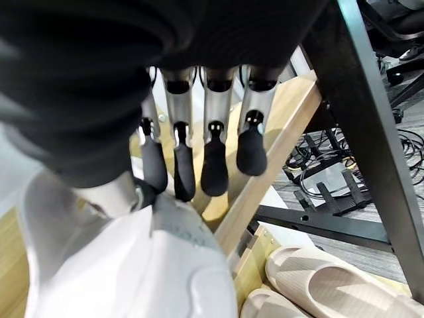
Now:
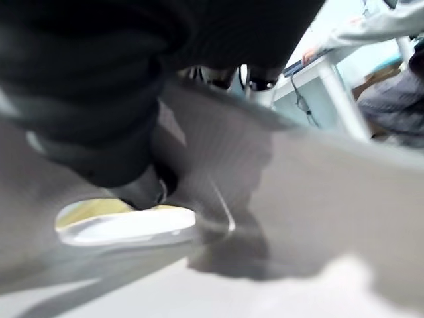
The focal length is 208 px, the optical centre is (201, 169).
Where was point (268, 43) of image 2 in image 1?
on the gripper
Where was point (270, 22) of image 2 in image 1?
on the gripper
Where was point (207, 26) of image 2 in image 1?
on the gripper
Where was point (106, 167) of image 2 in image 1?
on the gripper
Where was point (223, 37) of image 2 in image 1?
on the gripper
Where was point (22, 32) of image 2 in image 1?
on the gripper
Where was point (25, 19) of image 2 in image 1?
on the gripper
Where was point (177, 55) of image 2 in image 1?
on the gripper
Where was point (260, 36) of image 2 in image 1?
on the gripper
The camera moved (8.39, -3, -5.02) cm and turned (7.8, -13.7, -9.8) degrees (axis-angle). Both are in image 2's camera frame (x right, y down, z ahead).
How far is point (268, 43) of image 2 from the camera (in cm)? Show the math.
Match in image 1: it moves with the camera, so can't triangulate
Estimated depth: about 6.6 cm
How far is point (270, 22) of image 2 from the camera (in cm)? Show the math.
Match in image 1: it moves with the camera, so can't triangulate
Estimated depth: about 5.9 cm
